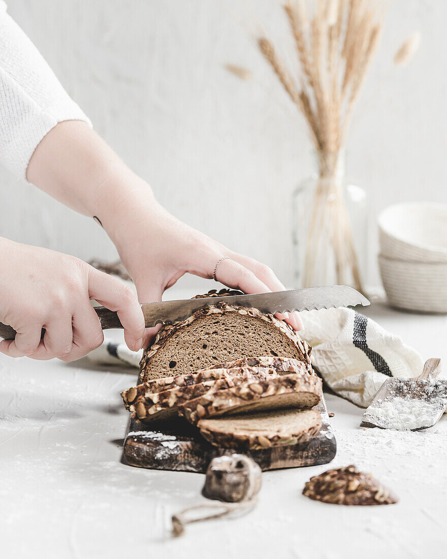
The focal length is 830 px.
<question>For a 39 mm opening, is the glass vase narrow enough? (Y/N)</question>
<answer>N</answer>
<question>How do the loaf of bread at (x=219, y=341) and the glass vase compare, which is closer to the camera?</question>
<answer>loaf of bread</answer>
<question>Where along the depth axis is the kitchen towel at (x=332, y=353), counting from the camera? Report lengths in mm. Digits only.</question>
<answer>693</answer>
